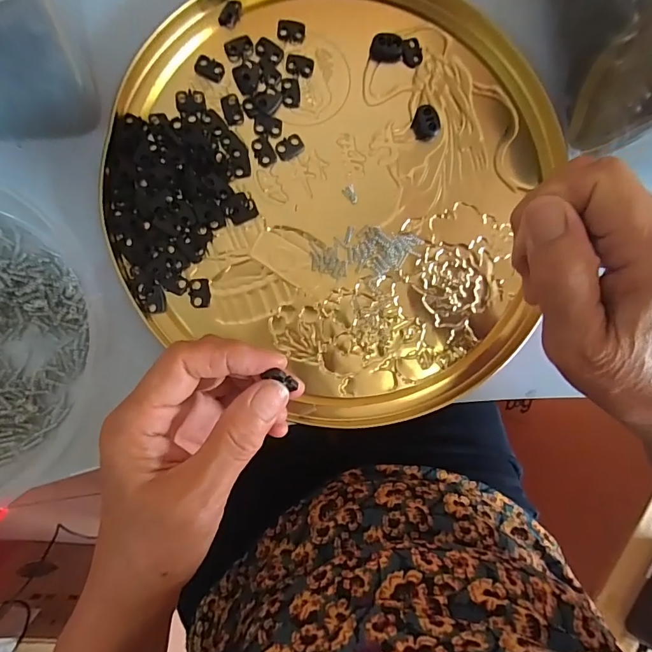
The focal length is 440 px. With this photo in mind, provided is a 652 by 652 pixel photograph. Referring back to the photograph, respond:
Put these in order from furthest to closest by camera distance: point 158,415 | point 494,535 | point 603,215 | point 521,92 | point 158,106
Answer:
1. point 494,535
2. point 521,92
3. point 158,106
4. point 158,415
5. point 603,215

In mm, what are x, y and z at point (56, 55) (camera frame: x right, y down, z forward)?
(-123, -123, 201)

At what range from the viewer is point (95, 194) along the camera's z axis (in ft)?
0.86

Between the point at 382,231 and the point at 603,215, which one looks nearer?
the point at 603,215

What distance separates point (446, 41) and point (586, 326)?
9.43 inches

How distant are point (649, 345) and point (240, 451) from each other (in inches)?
6.77

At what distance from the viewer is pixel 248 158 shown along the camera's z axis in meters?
0.29

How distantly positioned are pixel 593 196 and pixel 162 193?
23.3 centimetres

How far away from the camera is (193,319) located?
281 millimetres

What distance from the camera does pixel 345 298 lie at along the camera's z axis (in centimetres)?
29.2

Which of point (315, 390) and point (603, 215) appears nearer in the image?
point (603, 215)

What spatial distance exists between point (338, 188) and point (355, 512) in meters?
0.24

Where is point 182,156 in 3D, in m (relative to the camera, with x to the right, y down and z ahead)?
(-0.090, -0.106, 0.276)

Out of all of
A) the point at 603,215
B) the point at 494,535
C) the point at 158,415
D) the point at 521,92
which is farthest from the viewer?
the point at 494,535

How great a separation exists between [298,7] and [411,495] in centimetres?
36.5

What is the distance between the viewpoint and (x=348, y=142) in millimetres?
297

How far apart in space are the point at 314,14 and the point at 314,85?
47 millimetres

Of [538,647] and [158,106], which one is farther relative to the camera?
[158,106]

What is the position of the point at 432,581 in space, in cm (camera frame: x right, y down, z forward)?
(6.6, 15.9, 27.6)

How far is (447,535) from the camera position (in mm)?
337

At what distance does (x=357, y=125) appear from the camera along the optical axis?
29.9 centimetres

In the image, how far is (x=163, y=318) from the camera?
0.28 m

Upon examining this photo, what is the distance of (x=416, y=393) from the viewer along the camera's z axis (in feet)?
0.98
